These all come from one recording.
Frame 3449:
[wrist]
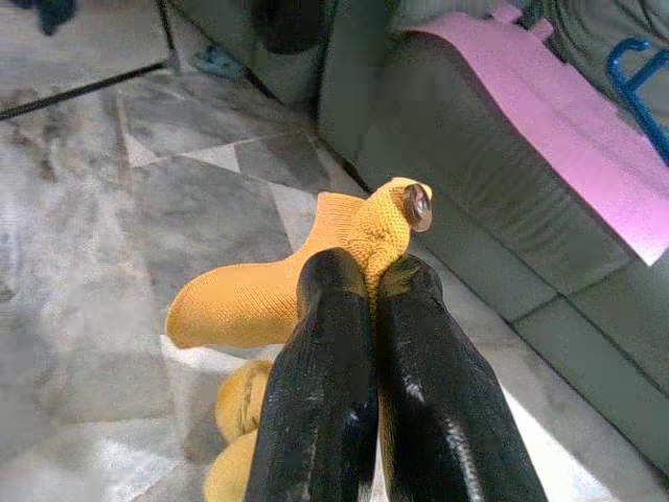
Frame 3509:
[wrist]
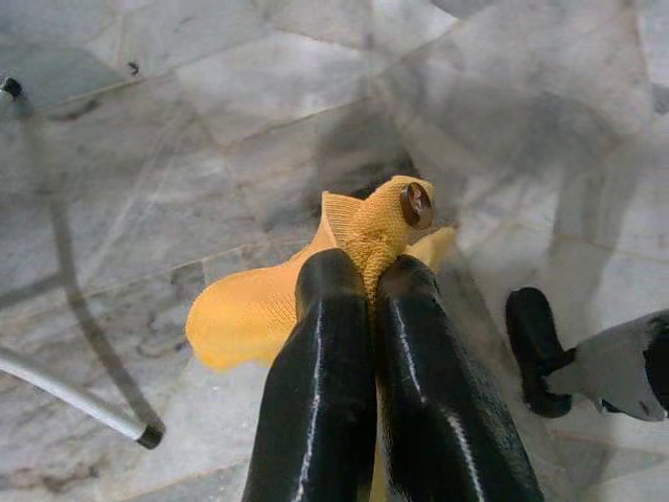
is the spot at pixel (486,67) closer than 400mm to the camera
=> no
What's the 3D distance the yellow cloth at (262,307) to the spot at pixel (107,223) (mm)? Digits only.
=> 641
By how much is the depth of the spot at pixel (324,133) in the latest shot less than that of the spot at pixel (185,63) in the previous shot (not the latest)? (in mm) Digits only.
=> 522
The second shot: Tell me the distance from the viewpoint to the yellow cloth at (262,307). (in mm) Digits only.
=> 122
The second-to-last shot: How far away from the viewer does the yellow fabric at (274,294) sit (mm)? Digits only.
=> 121
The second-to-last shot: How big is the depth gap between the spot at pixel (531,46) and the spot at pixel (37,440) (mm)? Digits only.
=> 270
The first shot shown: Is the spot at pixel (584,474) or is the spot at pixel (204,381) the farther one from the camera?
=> spot at pixel (584,474)
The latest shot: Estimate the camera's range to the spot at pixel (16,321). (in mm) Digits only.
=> 644
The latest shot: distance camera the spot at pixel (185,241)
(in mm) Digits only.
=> 661
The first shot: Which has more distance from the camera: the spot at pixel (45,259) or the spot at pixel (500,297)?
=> spot at pixel (500,297)
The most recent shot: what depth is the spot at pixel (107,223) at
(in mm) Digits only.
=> 661
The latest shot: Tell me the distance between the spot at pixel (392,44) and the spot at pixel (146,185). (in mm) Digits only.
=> 463
